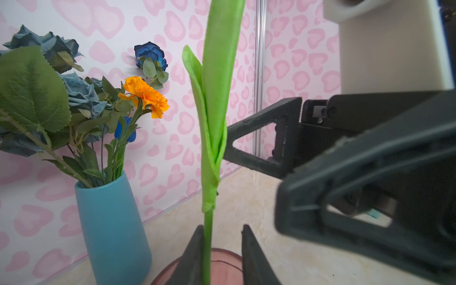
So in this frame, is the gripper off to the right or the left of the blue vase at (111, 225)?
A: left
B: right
B

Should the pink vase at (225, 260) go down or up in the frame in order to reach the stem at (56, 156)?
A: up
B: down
A

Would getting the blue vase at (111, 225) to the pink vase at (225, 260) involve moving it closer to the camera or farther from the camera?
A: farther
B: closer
B

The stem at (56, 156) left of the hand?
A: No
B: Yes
B

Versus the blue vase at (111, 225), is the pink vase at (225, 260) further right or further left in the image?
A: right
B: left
A

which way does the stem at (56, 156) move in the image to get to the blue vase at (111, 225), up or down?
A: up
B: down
B

